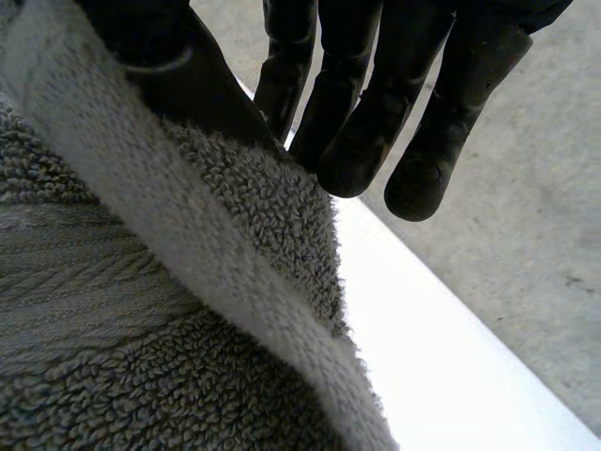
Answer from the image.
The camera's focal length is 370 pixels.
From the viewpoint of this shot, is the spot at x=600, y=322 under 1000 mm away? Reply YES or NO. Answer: YES
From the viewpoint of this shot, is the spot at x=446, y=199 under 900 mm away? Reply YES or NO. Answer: YES
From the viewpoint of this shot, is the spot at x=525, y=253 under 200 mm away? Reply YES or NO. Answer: NO
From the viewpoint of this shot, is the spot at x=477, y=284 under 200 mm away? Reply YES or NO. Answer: NO
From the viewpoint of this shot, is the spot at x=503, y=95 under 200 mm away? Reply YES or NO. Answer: NO
